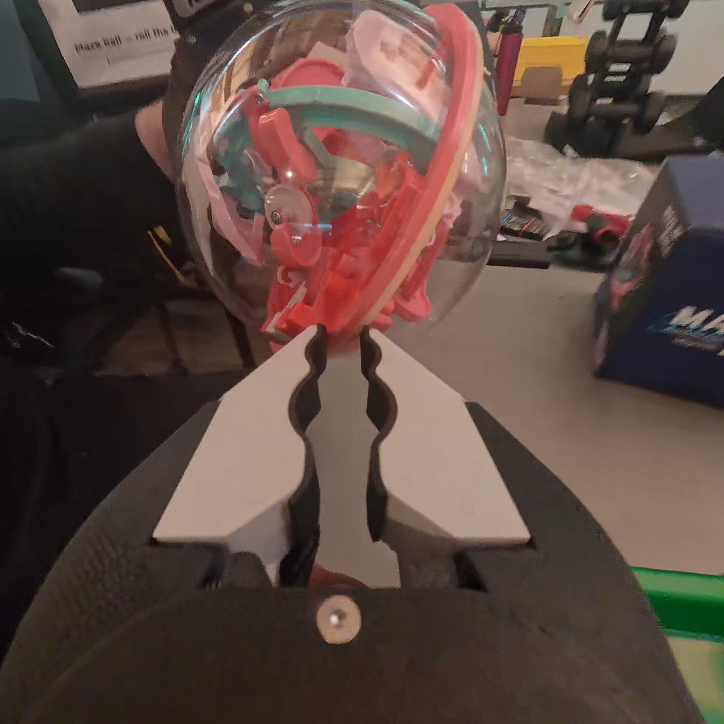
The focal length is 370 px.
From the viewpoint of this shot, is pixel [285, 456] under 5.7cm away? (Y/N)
N
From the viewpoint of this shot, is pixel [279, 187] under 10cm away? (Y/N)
N
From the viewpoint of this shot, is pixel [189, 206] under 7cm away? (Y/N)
N
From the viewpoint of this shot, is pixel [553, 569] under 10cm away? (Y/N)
Y
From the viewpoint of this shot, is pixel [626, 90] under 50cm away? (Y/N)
N
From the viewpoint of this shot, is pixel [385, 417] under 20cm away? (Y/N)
Y
